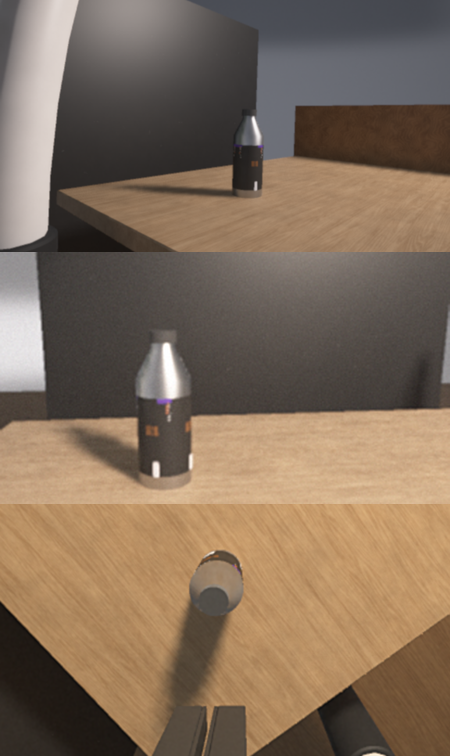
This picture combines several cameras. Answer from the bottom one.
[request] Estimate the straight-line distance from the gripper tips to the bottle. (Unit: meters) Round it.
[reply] 0.28 metres
